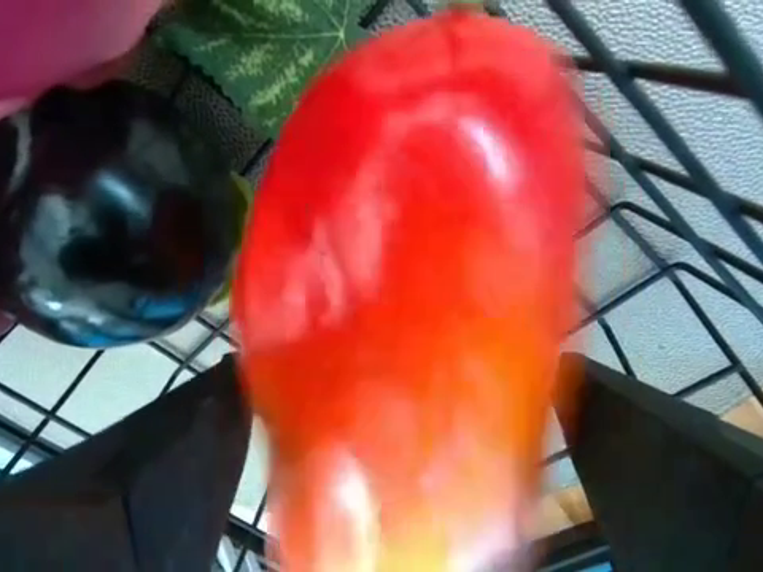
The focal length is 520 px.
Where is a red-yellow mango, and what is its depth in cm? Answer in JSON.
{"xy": [402, 302], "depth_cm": 8.1}
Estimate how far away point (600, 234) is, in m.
0.152
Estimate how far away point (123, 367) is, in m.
0.214
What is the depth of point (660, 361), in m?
0.175
